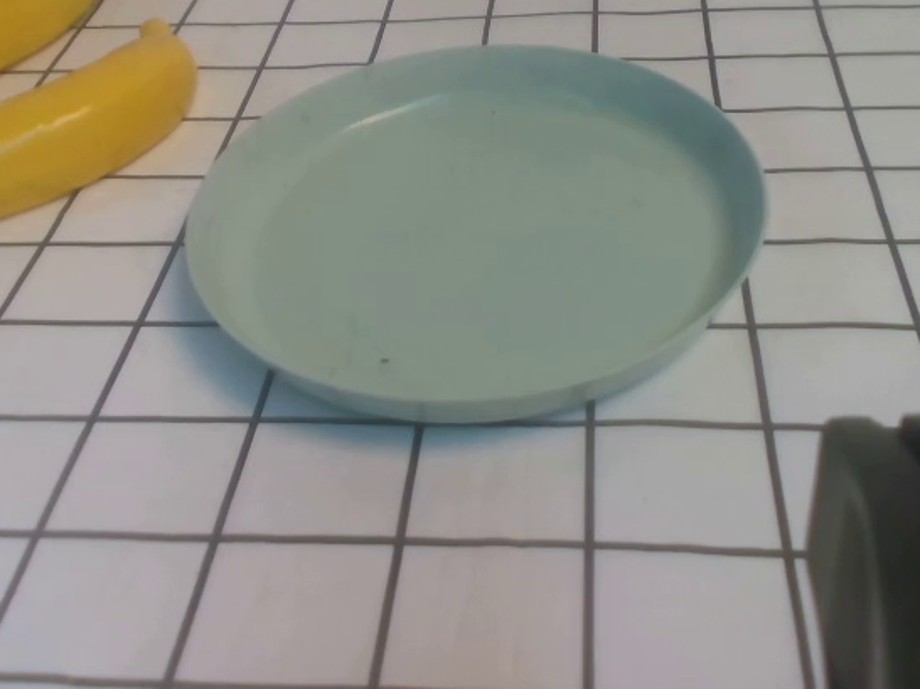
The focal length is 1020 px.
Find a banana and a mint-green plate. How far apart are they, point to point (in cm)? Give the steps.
Banana: at (51, 140), depth ≈ 38.7 cm
Mint-green plate: at (460, 235), depth ≈ 36.8 cm
Difference in the image plane ≈ 15.8 cm
Depth difference = 38.7 - 36.8 = 1.9 cm
Distance = sqrt(difference in the image plane^2 + depth difference^2) = sqrt(15.8^2 + 1.9^2) = 15.9 cm
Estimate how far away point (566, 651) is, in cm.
25.1
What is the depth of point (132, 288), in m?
0.364
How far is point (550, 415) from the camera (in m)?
0.308
